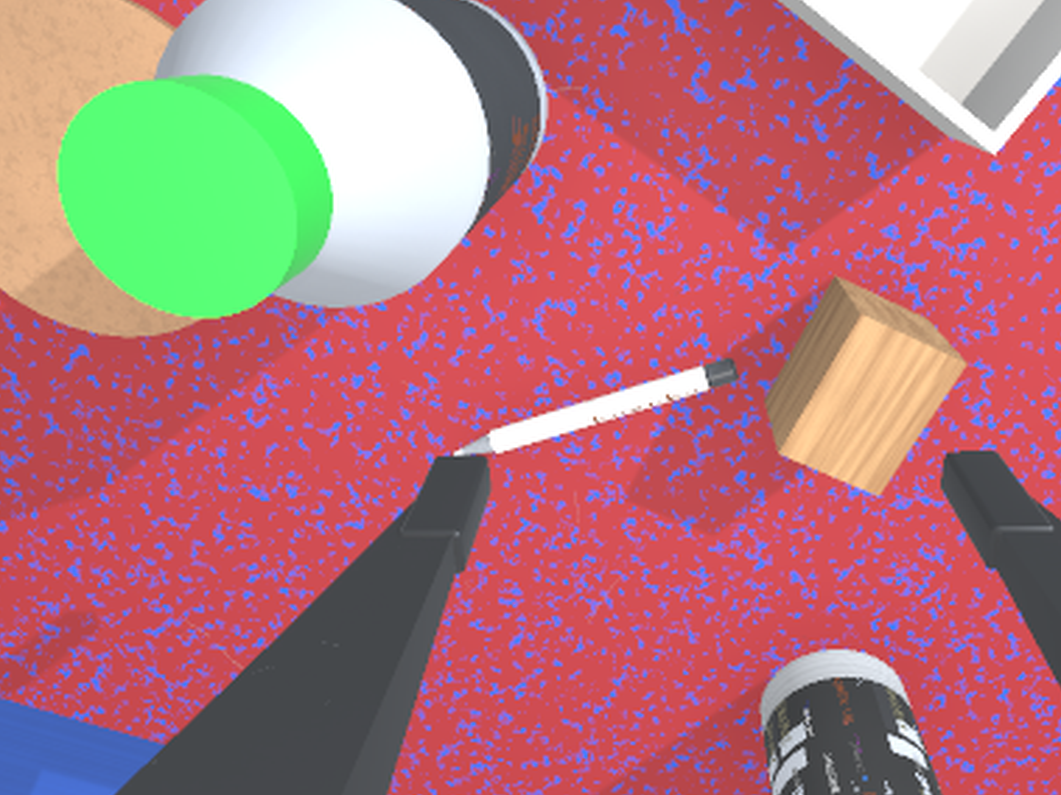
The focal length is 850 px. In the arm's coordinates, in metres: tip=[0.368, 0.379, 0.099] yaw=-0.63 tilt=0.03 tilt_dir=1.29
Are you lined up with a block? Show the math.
Block: at (860, 387)
Going straight down, the gripper lands at: (693, 276)
Offset right in the picture ~ 0.046 m
Offset up in the picture ~ -0.021 m
Picture right, in the arm's axes = (cos(yaw), sin(yaw)) = (cos(-0.63), sin(-0.63)) = (0.808, -0.589)
Picture up, in the arm's axes = (-sin(yaw), cos(yaw)) = (0.589, 0.808)
Move = offset right * picture right + offset up * picture up = 0.046 * (0.808, -0.589) + (-0.021) * (0.589, 0.808) = (0.025, -0.044) m
Target = tip + move = (0.368, 0.379) + (0.025, -0.044) = (0.393, 0.335) m
Distance to move = sqrt(0.025**2 + (-0.044)**2) = 0.051 m
Lined up (within 0.02 m)? 0.051 >= 0.02, so no
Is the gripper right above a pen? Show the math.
Pen: at (606, 407)
Going straight down, the gripper lands at: (693, 276)
Offset right in the picture ~ -0.029 m
Offset up in the picture ~ -0.041 m
Picture right, in the arm's axes = (cos(yaw), sin(yaw)) = (cos(-0.63), sin(-0.63)) = (0.808, -0.589)
Picture up, in the arm's axes = (-sin(yaw), cos(yaw)) = (0.589, 0.808)
Move = offset right * picture right + offset up * picture up = -0.029 * (0.808, -0.589) + (-0.041) * (0.589, 0.808) = (-0.048, -0.016) m
Target = tip + move = (0.368, 0.379) + (-0.048, -0.016) = (0.320, 0.363) m
Distance to move = sqrt((-0.048)**2 + (-0.016)**2) = 0.051 m
Lined up (within 0.02 m)? 0.051 >= 0.02, so no
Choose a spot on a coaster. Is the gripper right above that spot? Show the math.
Coaster: at (9, 130)
Going straight down, the gripper lands at: (693, 276)
Offset right in the picture ~ -0.198 m
Offset up in the picture ~ 0.047 m
Picture right, in the arm's axes = (cos(yaw), sin(yaw)) = (cos(-0.63), sin(-0.63)) = (0.808, -0.589)
Picture up, in the arm's axes = (-sin(yaw), cos(yaw)) = (0.589, 0.808)
Move = offset right * picture right + offset up * picture up = -0.198 * (0.808, -0.589) + 0.047 * (0.589, 0.808) = (-0.132, 0.155) m
Target = tip + move = (0.368, 0.379) + (-0.132, 0.155) = (0.236, 0.534) m
Distance to move = sqrt((-0.132)**2 + 0.155**2) = 0.204 m
Lined up (within 0.02 m)? 0.204 >= 0.02, so no
